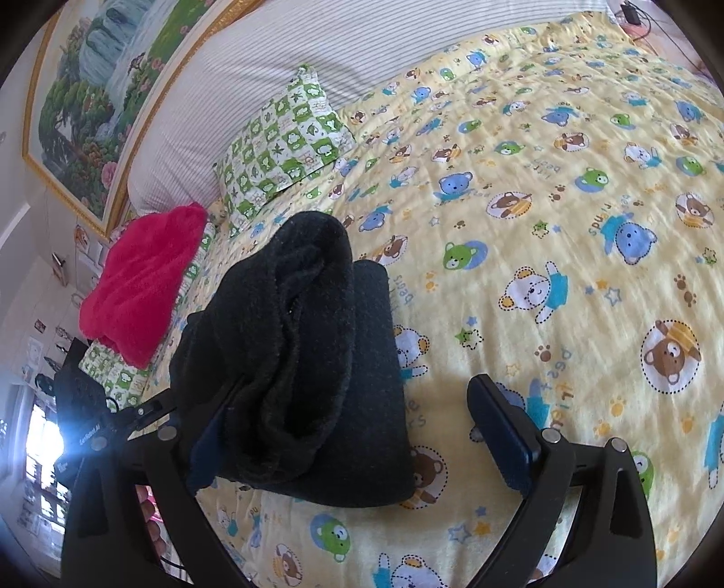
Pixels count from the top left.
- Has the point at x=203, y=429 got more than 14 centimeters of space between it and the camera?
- no
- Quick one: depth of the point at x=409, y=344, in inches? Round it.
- 6 inches
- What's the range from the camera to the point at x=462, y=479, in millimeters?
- 88 millimeters
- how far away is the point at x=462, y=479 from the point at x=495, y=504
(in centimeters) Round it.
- 2 centimeters
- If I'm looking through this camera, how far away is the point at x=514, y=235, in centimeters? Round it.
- 14 centimeters
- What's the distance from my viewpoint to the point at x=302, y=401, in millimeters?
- 99 millimeters
